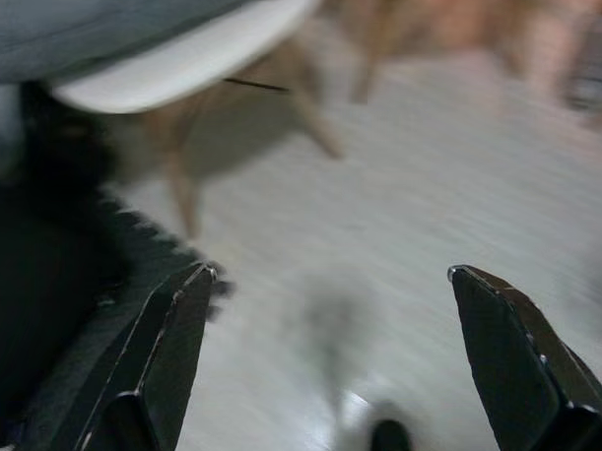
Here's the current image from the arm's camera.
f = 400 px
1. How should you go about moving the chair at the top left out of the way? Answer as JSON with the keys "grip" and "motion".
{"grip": "hold one of the legs firmly without squeezing too hard", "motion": "slide it slowly along the floor so that it doesn't tip over"}
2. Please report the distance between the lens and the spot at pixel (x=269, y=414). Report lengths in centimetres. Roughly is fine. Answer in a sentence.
Seen from the camera, the spot at pixel (x=269, y=414) lies at a depth of 75 centimetres.
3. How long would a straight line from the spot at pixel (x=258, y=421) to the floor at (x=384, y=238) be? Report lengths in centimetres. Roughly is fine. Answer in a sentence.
A string stretched from the spot at pixel (x=258, y=421) to the floor at (x=384, y=238) would measure 43 centimetres.
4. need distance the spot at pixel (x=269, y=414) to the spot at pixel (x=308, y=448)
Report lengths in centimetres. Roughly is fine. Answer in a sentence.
The spot at pixel (x=269, y=414) and the spot at pixel (x=308, y=448) sit about 9 centimetres from each other.
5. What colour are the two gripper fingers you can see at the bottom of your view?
Black or very dark
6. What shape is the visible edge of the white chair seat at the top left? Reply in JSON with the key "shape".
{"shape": "curved"}
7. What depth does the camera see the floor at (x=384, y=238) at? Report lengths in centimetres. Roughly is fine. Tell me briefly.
The depth of the floor at (x=384, y=238) is 83 centimetres.
